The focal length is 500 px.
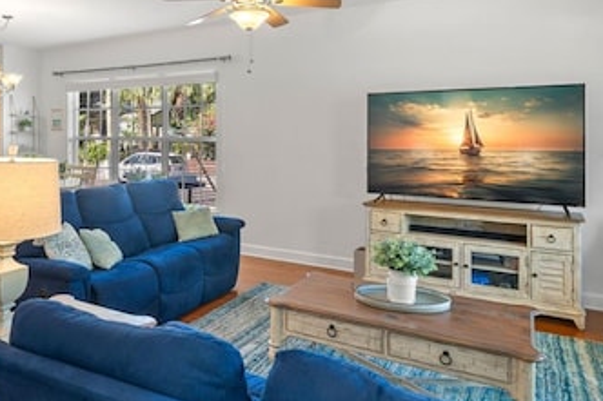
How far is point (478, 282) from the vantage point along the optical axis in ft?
14.4

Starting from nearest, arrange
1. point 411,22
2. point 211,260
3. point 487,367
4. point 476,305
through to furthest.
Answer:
point 487,367 → point 476,305 → point 211,260 → point 411,22

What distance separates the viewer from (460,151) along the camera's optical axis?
4583 mm

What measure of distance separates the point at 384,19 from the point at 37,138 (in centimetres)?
526

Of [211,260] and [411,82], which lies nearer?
[211,260]

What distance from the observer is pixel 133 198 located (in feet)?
13.4

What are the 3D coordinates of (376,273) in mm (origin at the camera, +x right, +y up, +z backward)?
(596, -587, -4590)

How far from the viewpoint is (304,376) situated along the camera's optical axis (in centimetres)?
116

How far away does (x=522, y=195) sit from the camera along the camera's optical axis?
175 inches

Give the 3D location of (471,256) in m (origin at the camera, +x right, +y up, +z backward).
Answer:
(1.29, -0.41, -4.39)

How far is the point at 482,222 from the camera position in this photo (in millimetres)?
4577

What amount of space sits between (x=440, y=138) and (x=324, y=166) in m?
1.24

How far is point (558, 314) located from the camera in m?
4.20

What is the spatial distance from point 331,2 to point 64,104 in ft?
16.8

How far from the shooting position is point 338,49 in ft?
17.0

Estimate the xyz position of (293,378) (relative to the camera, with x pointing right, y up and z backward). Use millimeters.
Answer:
(-29, -378, -1164)

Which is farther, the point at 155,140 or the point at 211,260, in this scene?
the point at 155,140

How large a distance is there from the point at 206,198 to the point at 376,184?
2262 mm

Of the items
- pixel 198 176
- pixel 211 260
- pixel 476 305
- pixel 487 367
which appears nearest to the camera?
pixel 487 367

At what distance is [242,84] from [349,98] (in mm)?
1267

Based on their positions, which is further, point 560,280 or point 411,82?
point 411,82

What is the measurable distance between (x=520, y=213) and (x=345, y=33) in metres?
2.29

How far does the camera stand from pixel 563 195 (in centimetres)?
434
